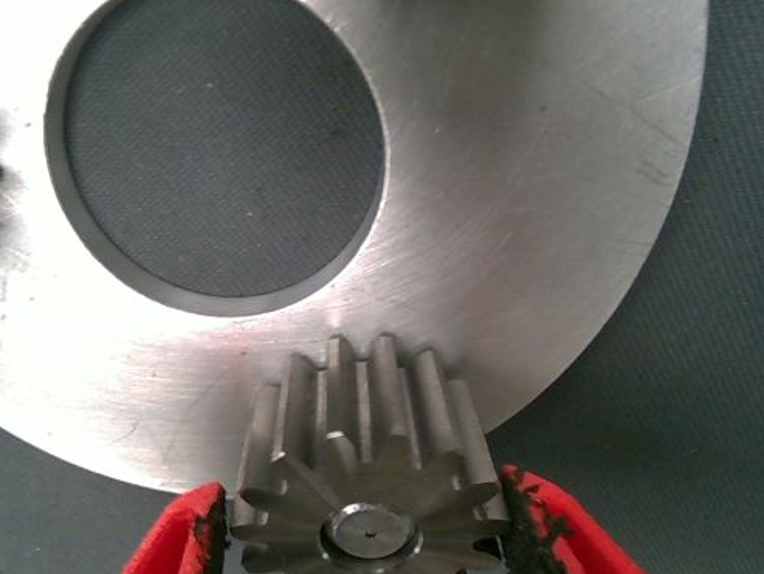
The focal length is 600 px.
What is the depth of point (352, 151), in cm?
9.2
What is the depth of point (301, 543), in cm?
9.0
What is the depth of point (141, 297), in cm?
10.1
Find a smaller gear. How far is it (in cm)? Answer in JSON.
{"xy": [366, 473], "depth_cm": 8.3}
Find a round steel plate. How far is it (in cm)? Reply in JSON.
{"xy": [550, 205], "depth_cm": 9.1}
